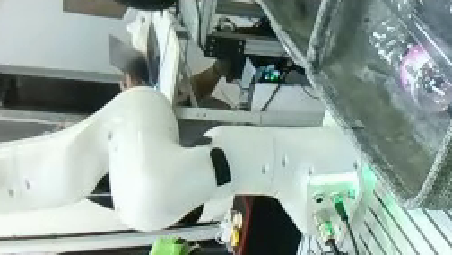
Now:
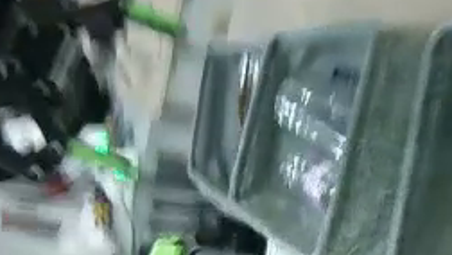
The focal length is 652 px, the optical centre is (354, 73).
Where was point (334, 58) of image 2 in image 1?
out of view
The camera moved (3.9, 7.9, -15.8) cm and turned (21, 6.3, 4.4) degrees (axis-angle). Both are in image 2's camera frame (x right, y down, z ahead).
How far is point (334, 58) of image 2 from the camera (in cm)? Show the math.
Same point in image 1: out of view, so can't triangulate
Depth by eye: about 77.7 cm
